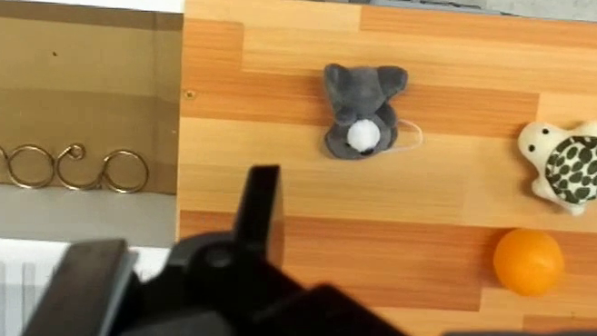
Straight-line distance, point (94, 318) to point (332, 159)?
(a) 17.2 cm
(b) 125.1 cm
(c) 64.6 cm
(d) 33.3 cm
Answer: (d)
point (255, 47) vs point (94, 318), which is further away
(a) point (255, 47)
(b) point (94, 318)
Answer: (a)
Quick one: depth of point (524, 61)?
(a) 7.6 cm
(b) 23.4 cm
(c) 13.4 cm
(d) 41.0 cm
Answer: (d)
